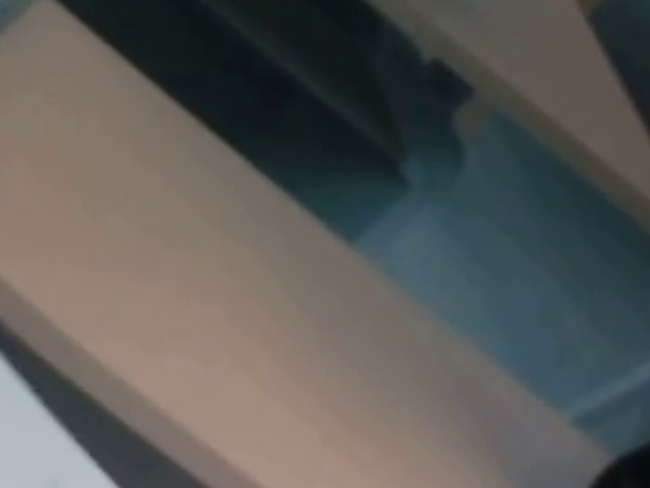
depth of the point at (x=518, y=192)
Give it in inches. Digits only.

5.1

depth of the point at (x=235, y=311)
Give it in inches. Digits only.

5.1

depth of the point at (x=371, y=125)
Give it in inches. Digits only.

5.2

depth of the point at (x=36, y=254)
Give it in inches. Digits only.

5.2

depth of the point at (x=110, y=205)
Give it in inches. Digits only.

5.2

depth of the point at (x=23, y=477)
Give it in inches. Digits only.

5.4

